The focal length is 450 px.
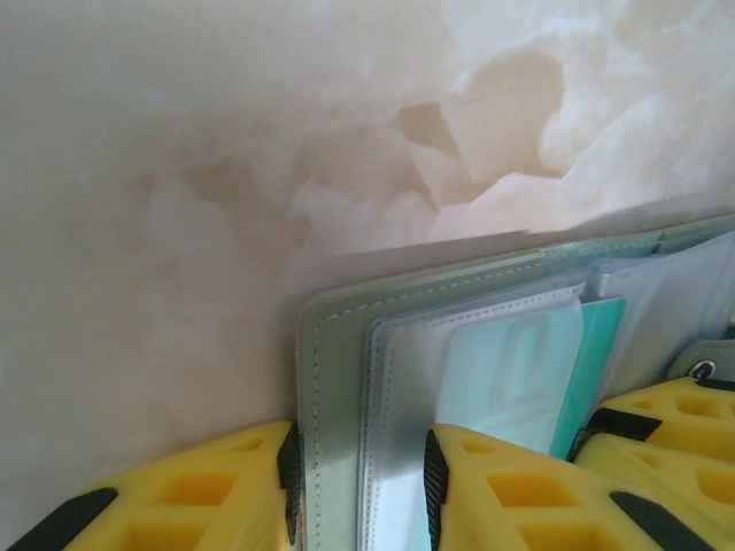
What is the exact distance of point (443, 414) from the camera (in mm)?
99

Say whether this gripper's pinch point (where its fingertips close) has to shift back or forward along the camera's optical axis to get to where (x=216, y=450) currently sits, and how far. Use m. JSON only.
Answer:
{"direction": "back", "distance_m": 0.018}

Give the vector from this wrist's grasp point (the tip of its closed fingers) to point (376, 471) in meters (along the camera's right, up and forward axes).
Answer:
(0.003, -0.008, 0.005)

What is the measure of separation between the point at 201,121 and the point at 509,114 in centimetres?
5.8

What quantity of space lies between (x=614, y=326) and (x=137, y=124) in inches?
4.52

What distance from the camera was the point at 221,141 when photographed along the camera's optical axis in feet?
0.217

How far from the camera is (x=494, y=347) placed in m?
0.097

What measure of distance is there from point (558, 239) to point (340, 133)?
0.064 meters

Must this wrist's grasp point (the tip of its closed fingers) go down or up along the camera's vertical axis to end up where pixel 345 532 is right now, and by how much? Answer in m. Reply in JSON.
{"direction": "down", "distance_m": 0.025}

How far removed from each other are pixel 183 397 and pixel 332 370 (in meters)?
0.027

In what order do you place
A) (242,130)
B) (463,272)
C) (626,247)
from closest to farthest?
(242,130), (463,272), (626,247)

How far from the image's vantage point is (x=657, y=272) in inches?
4.72

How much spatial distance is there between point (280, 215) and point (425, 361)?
41 mm

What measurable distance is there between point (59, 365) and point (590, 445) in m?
0.125

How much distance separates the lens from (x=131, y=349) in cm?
7.1

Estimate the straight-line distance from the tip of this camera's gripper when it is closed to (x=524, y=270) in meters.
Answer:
0.052

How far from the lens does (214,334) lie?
0.252 ft

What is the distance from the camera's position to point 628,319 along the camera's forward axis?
12.1cm

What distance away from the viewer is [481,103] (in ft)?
0.277

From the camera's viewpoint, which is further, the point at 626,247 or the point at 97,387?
the point at 626,247

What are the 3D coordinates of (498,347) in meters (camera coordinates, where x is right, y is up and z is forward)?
(0.030, -0.015, 0.098)

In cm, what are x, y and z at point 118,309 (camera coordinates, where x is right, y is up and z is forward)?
(-3.7, -0.5, 6.8)

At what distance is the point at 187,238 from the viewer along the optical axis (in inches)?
2.72

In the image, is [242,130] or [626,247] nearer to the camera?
[242,130]

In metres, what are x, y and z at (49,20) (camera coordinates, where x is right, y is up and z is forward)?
(-0.037, 0.031, 0.053)

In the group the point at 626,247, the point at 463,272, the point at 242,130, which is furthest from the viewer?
the point at 626,247

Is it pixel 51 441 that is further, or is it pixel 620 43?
pixel 620 43
